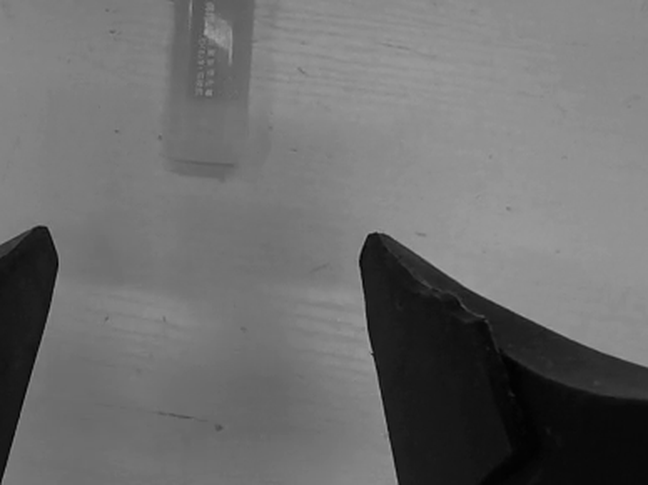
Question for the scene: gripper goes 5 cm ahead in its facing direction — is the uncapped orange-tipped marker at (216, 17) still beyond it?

Yes

